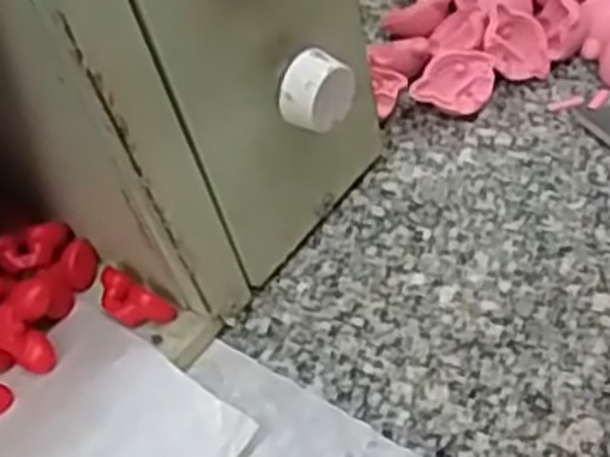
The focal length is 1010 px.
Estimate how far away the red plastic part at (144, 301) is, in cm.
35.9
